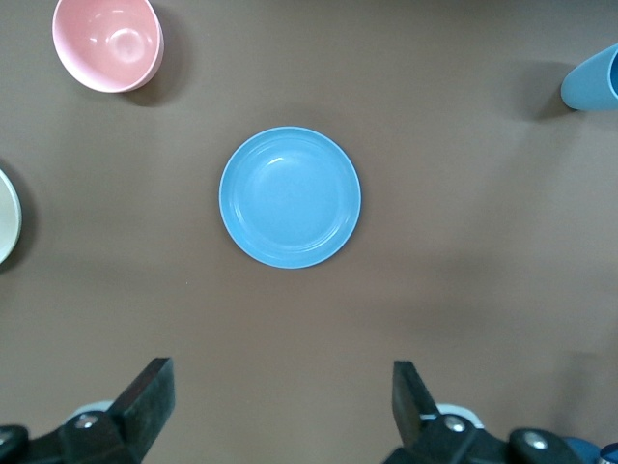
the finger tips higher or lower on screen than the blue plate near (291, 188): Lower.
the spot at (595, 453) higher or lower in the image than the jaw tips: Lower.
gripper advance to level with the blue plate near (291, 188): 0.390 metres.
